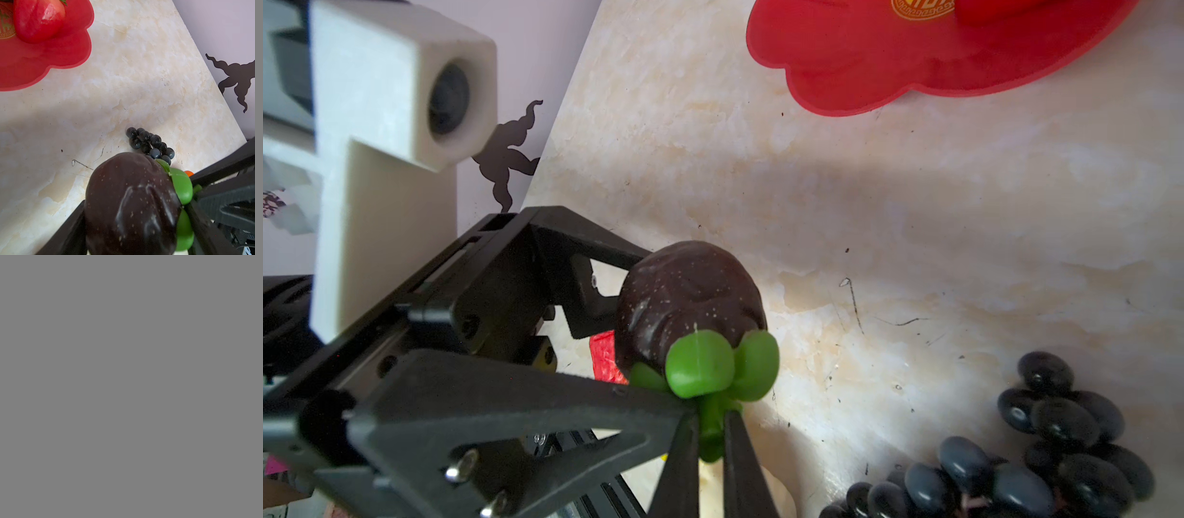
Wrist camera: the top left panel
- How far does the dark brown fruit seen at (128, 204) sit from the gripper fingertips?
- That's about 3.0 centimeters.
